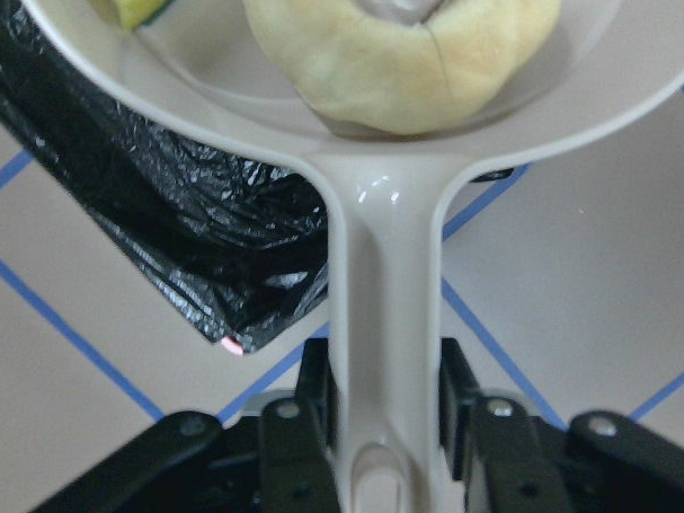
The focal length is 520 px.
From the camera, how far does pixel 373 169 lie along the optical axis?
13.7cm

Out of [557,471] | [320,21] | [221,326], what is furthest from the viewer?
[221,326]

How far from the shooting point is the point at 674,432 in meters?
0.439

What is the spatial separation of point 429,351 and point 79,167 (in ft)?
0.941

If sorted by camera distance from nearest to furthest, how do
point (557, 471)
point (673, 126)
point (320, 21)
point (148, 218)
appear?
point (557, 471) < point (320, 21) < point (148, 218) < point (673, 126)

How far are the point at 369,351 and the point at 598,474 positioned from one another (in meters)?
0.059

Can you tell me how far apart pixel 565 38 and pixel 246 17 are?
0.108 metres

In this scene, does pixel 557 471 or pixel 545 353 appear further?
pixel 545 353

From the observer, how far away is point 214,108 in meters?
0.166

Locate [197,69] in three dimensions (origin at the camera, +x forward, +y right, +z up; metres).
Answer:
(0.175, -0.048, 0.063)

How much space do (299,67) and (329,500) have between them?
0.135 metres

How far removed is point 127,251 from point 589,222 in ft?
1.134

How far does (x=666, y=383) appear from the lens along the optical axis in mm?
433

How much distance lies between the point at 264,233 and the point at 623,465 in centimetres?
27.8

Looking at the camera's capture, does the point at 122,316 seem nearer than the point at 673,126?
Yes

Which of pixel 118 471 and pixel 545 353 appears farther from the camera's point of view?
pixel 545 353

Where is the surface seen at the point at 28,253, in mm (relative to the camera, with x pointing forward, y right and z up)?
(371, -224, 2)

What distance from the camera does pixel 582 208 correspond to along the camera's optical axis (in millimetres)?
409

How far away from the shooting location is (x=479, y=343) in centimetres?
41.3

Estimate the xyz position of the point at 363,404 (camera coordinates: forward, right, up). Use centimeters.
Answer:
(13.8, 0.6, -3.9)

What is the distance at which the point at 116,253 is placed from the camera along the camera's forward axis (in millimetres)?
376

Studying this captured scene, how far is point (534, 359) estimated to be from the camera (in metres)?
0.419

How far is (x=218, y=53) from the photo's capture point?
0.176m
